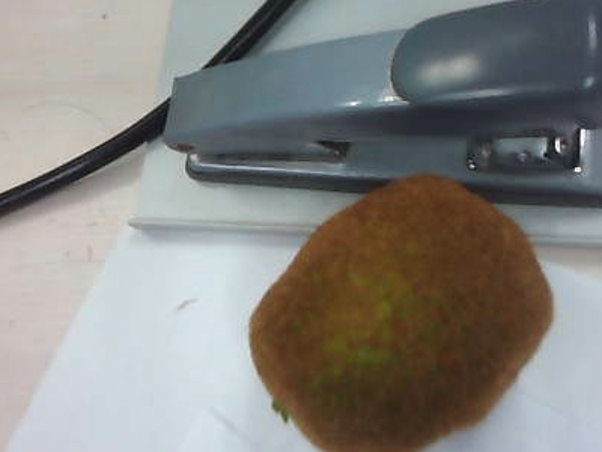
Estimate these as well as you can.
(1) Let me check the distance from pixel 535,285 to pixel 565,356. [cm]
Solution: 3.9 centimetres
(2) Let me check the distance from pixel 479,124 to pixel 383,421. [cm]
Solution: 6.8 centimetres
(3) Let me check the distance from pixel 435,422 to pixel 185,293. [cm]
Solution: 9.8 centimetres
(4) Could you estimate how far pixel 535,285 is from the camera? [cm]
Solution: 14.9 centimetres
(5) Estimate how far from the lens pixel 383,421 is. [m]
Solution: 0.136 metres
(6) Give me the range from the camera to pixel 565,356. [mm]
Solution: 177 millimetres
